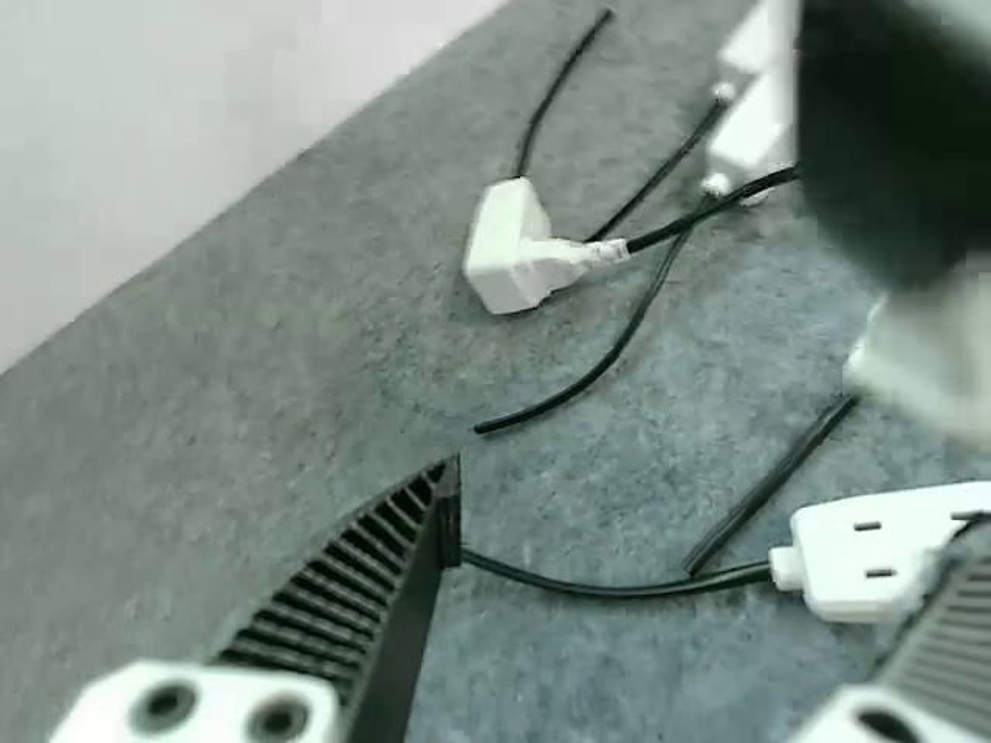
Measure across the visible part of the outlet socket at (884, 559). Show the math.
True size ≈ 2.8 cm
Endpoints: (876, 495), (891, 611)
Size in pixels = √((891 - 876)² + (611 - 495)²) = 117 px
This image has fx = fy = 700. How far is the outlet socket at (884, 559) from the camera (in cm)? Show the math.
Depth = focal length · true size / size in pixels = 700 · 2.8 / 117 = 16.8 cm
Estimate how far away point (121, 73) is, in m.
0.356
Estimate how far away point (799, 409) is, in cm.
21.5
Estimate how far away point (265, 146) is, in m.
0.407
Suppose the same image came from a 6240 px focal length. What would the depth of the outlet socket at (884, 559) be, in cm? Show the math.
Depth = focal length · true size / size in pixels = 6240 · 2.8 / 117 = 149.3 cm
